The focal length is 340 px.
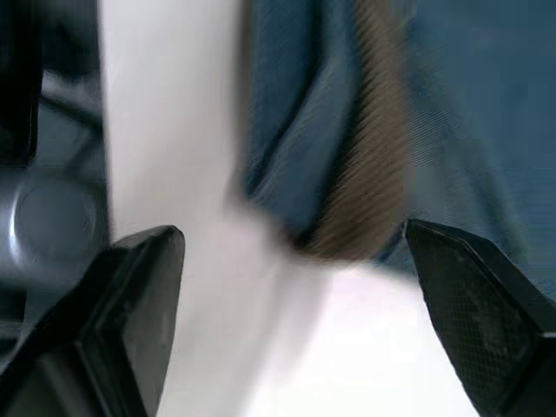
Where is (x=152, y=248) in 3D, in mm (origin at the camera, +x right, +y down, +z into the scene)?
(-27, 10, 75)

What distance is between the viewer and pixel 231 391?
12.4 centimetres

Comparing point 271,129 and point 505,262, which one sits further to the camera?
point 271,129

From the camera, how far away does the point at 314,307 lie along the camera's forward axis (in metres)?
0.133

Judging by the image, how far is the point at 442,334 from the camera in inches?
3.21

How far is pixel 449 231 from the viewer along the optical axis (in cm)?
8.3

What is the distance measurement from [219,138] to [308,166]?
0.034 metres

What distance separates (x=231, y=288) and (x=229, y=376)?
3.3 centimetres

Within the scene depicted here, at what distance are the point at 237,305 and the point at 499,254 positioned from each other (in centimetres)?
8.8

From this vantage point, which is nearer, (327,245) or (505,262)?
(505,262)

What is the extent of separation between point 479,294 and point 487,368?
1.5 cm

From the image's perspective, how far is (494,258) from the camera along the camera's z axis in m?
0.069

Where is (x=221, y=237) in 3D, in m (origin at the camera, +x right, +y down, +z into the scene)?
(-0.020, 0.013, 0.124)

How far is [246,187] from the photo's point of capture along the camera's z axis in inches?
4.78

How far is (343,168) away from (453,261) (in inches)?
2.24

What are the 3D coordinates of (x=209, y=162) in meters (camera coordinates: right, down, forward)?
(-0.024, -0.015, 0.123)

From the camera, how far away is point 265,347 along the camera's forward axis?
0.130 meters

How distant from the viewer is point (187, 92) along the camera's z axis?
4.97 inches

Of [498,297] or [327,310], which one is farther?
[327,310]

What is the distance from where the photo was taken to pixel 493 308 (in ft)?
0.205
